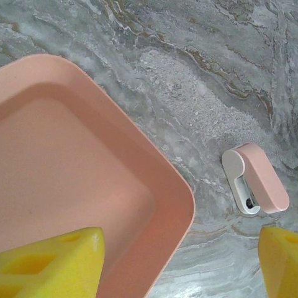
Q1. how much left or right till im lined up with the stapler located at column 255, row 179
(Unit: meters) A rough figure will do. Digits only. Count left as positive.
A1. -0.06

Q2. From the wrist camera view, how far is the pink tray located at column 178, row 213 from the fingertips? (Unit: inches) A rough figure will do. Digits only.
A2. 3

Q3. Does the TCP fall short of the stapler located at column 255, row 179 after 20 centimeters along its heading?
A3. No

